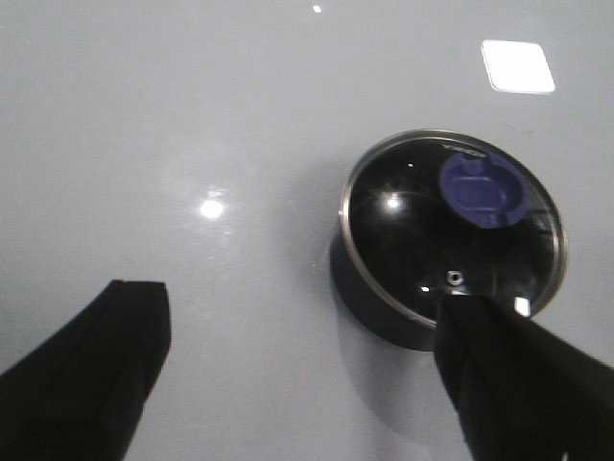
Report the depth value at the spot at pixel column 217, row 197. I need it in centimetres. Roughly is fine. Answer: I'd estimate 44 centimetres.
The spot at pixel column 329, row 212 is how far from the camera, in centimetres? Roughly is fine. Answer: Maybe 45 centimetres.
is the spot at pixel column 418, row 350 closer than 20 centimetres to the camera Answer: No.
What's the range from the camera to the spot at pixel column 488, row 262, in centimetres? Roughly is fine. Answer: The spot at pixel column 488, row 262 sits about 34 centimetres away.
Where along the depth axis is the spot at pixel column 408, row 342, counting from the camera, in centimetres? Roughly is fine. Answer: The depth is 37 centimetres.
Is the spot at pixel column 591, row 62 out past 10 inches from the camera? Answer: Yes.
